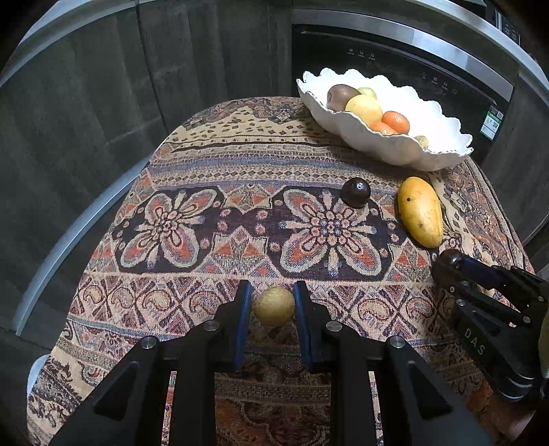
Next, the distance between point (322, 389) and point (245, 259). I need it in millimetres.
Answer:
Roughly 111 mm.
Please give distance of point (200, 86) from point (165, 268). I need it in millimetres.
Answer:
Roughly 401 mm.
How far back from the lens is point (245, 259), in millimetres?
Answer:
Roughly 163 mm.
